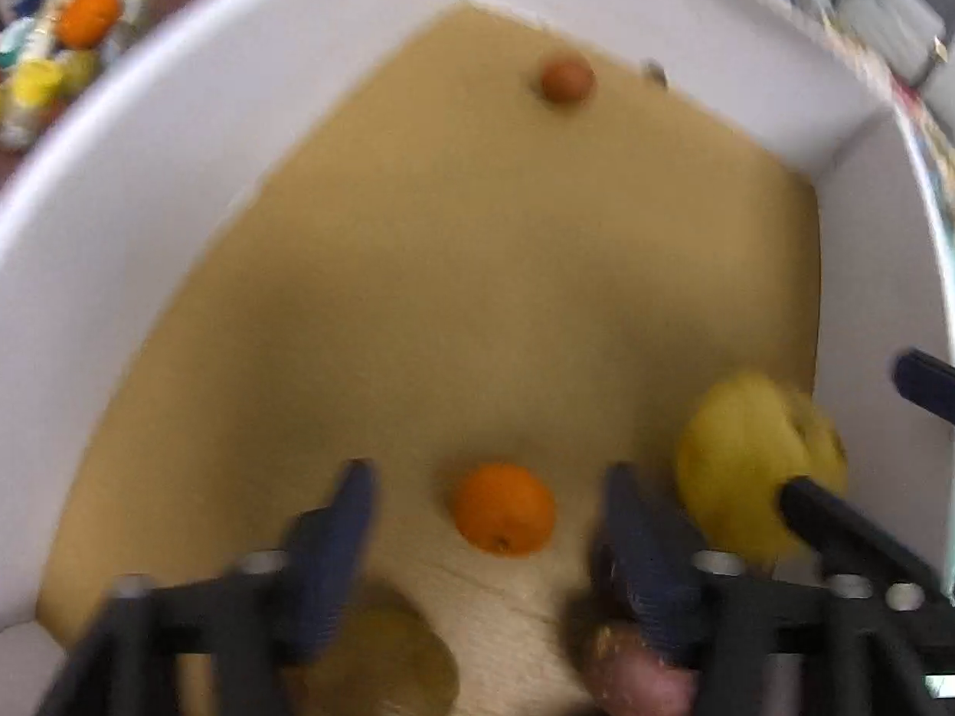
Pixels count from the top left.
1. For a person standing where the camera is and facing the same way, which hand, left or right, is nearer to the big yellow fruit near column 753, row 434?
right
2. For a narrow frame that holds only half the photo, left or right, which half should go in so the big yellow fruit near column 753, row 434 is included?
right
